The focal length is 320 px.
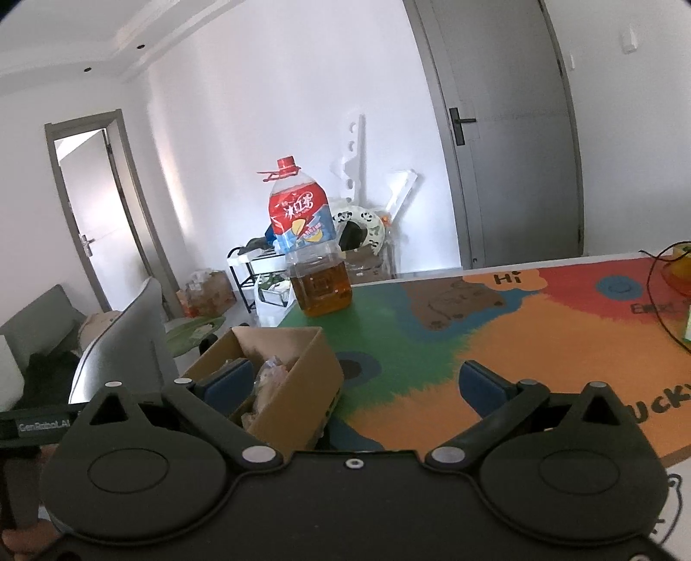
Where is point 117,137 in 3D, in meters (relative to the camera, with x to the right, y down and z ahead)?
(-2.054, -1.278, 2.005)

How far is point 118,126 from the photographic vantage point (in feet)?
6.430

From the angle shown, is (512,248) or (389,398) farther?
(512,248)

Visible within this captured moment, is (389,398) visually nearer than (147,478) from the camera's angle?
No

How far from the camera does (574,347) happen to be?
0.349 meters

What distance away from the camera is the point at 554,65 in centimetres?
128.1

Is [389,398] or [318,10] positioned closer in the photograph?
[389,398]

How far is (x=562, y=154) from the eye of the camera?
1529 mm

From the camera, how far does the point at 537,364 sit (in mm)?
347

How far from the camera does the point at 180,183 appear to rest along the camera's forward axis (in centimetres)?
232.6

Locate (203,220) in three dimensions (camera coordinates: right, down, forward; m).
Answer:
(-1.255, -0.541, 2.431)

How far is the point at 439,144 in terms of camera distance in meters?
1.736

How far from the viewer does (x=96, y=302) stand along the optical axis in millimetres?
1850

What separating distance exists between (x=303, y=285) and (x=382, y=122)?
5.080 feet

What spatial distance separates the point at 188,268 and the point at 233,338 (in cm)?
265.8

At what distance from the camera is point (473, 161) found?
5.657 ft

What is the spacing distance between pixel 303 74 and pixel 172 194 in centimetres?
153.8

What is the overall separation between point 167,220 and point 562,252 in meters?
3.122

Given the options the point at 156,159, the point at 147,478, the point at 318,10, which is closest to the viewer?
the point at 147,478

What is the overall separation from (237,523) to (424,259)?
2131 mm

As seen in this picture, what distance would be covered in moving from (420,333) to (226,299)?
243.7 cm

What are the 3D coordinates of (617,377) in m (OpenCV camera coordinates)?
(0.312, 0.109, 0.276)

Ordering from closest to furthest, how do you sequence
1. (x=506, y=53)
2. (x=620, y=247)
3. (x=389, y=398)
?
(x=389, y=398) < (x=620, y=247) < (x=506, y=53)
